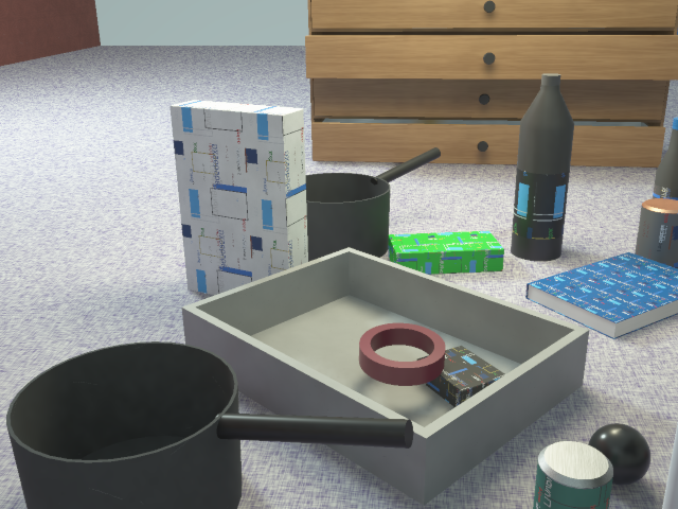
**Question:** what is distance of the surface at 277,304 to the camera
**Answer:** Approximately 1.023 m

**Question:** Camera-to-bottle at 542,175 range?
**Answer:** Approximately 1.200 m

**Question:** Find the distance between the pot at 353,217 and the camera.
**Answer:** Approximately 1.215 m

**Question:** Guess how far the book at 618,294 is from the lens.
**Answer:** Approximately 1.060 m

**Question:** I need to know which is nearer the camera, the surface at 252,323 or the surface at 442,259.
**Answer:** The surface at 252,323

**Question:** is the surface at 142,438 further away than 0.5 m from cam
Reply YES or NO.
**Answer:** YES

**Question:** Could you estimate how far the surface at 105,358 is from the camera?
**Answer:** Approximately 0.742 m

